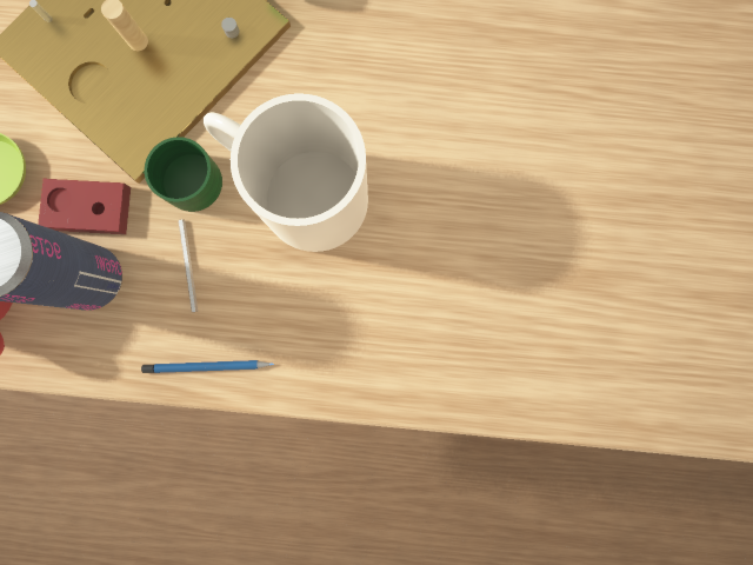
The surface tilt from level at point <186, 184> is 0°.
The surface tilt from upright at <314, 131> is 0°.
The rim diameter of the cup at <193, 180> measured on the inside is 1.8 inches.
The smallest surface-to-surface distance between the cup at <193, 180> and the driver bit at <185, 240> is 0.3 inches.
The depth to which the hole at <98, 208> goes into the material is 0.4 inches.
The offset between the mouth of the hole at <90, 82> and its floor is 0.2 inches.
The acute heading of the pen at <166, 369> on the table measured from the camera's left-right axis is 2°.
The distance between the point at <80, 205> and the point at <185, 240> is 3.4 inches.
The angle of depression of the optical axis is 84°.
